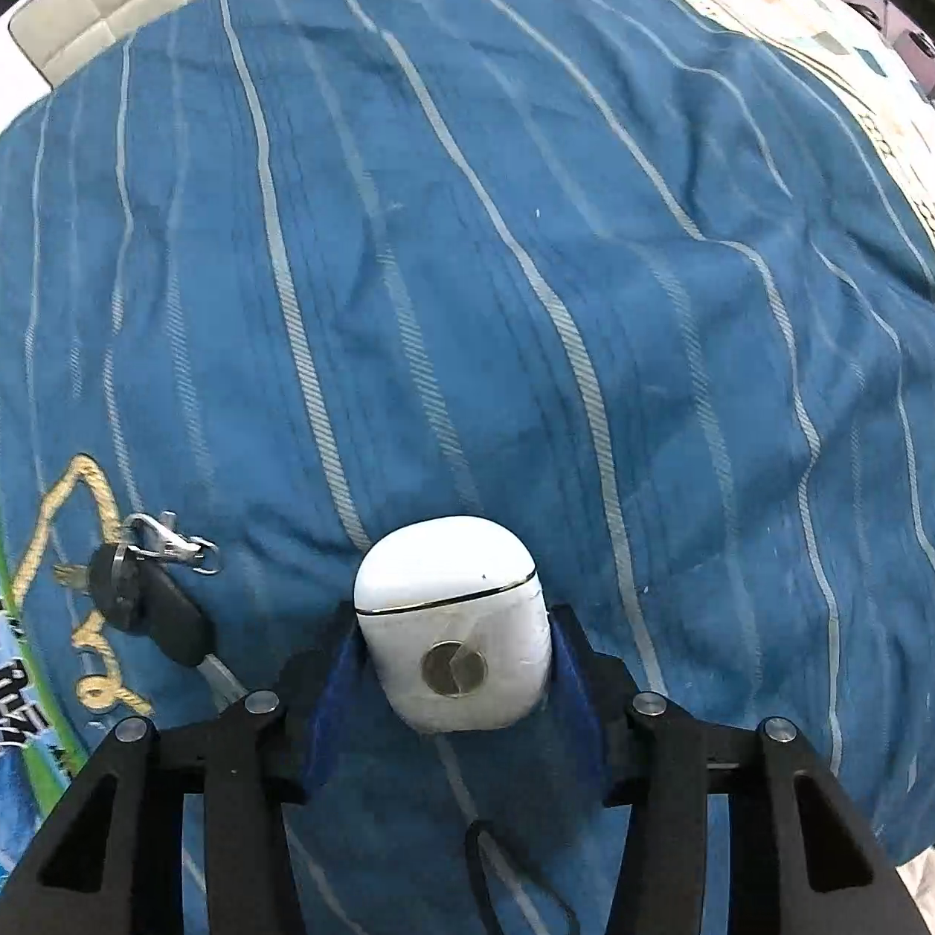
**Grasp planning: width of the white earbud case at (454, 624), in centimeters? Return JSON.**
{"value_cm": 4.4}

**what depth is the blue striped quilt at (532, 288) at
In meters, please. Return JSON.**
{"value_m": 0.124}

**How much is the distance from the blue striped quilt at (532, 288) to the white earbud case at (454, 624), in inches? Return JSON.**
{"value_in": 3.8}

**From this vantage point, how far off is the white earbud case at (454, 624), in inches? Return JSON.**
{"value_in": 4.0}

